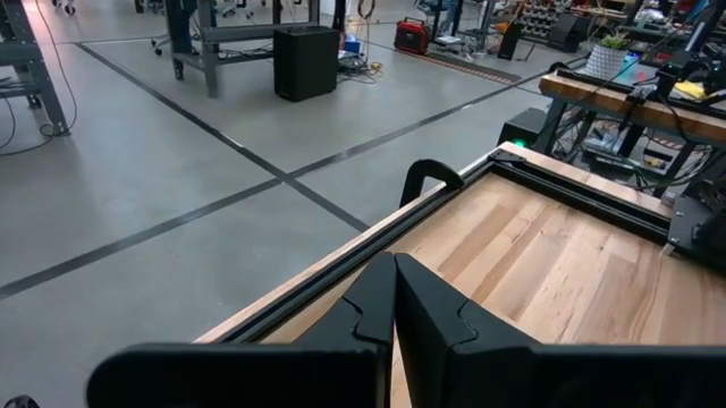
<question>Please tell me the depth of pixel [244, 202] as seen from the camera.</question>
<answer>2.0 metres</answer>
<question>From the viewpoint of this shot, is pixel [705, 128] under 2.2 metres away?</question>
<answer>yes</answer>
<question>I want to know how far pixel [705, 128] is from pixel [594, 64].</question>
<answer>0.5 metres</answer>
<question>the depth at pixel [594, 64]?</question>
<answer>1.6 metres</answer>
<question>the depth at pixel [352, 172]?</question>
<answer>2.4 metres</answer>
